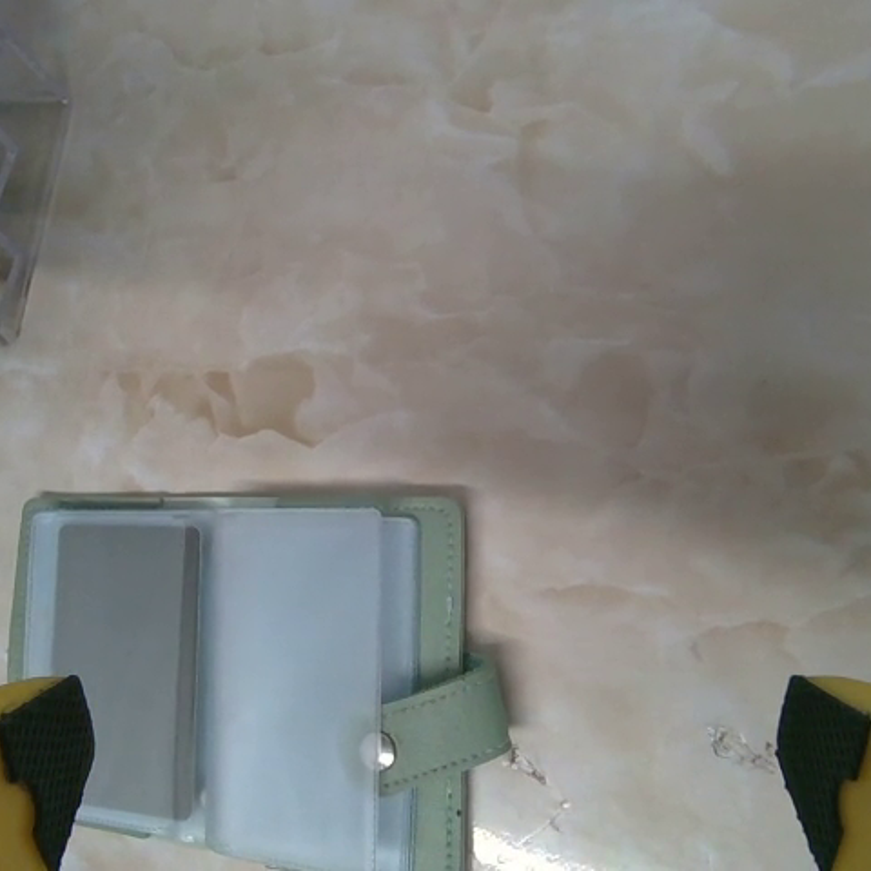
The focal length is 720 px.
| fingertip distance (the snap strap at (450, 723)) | 9 centimeters |
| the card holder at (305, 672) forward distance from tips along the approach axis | 8 centimeters |
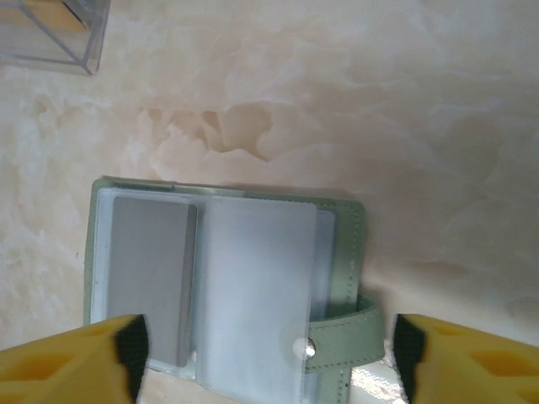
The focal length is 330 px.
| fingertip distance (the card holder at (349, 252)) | 6 centimeters |
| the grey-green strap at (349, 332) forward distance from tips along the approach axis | 3 centimeters |
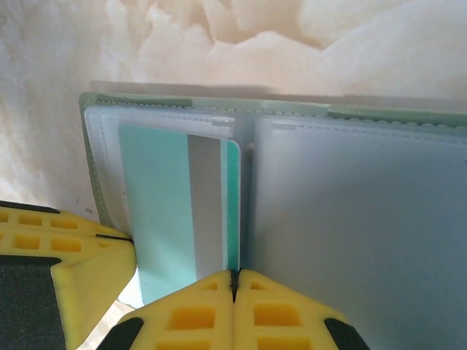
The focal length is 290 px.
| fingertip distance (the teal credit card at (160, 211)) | 4 centimeters |
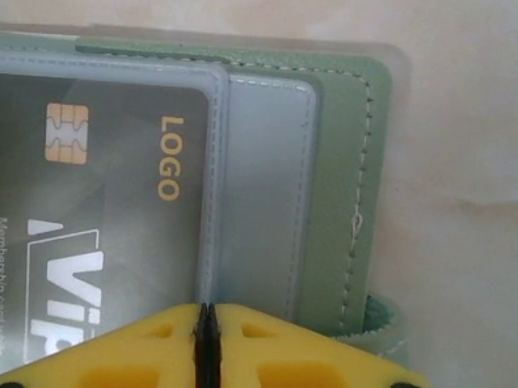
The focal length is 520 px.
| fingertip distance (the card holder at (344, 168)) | 4 centimeters |
